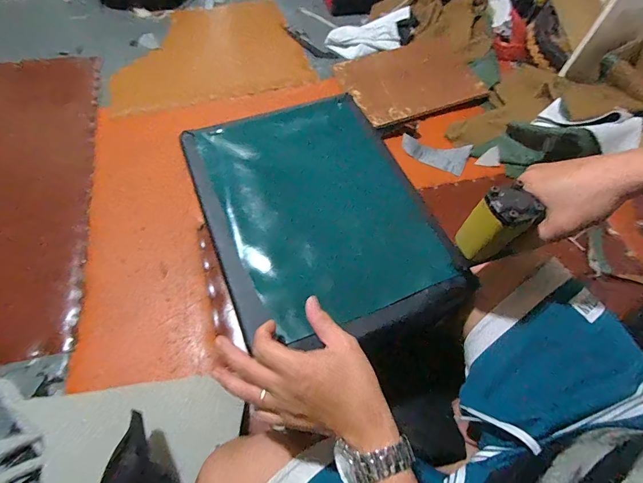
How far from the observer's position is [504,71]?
1.081 metres

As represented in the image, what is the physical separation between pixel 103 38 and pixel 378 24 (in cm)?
89.5

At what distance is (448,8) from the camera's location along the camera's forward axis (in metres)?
1.169

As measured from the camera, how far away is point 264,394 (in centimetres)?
33.8

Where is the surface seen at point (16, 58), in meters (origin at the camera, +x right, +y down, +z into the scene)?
(-0.907, -0.543, 1.017)

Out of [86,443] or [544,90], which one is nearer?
[86,443]

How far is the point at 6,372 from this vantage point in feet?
2.044

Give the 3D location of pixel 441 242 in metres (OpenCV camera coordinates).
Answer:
(0.166, 0.001, 0.471)

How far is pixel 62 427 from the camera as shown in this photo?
0.573 metres

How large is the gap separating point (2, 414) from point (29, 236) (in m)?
0.392

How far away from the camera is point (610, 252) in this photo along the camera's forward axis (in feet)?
2.651

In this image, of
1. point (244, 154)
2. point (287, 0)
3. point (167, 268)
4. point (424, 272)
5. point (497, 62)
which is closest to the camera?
point (424, 272)

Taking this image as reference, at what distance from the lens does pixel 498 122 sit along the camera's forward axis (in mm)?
989

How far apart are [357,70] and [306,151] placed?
691mm

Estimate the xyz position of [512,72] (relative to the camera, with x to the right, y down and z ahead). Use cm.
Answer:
(60.2, -53.2, 108.0)

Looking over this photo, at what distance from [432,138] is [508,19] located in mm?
636

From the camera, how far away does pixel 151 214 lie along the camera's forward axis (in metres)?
0.781

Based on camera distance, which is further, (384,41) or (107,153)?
(384,41)

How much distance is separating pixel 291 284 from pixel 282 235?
0.235 ft

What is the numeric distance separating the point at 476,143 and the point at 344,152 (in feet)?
2.078

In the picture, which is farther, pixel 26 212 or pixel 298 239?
pixel 26 212

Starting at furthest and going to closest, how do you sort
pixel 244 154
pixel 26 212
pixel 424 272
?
pixel 26 212 → pixel 244 154 → pixel 424 272

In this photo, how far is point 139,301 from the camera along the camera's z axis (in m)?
0.709
